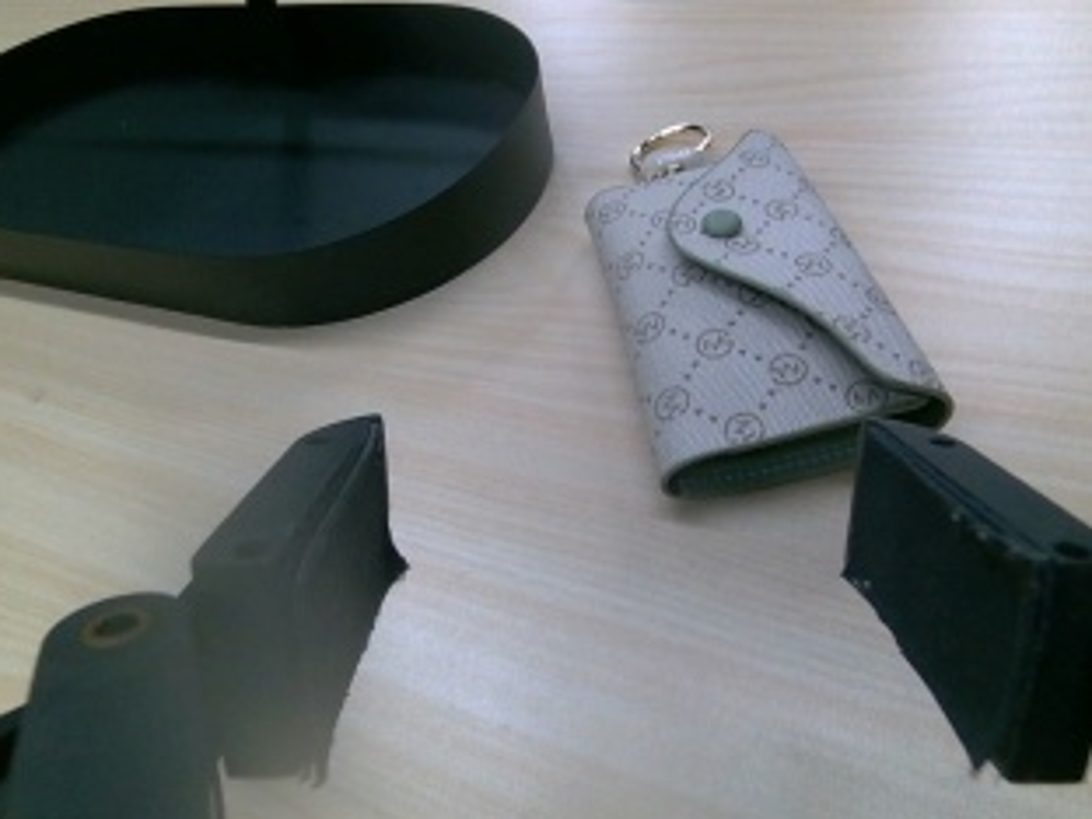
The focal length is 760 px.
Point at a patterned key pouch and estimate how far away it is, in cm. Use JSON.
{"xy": [778, 358], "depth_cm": 17.4}
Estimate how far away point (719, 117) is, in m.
0.275
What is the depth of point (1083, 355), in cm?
18.6
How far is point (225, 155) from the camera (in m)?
0.315
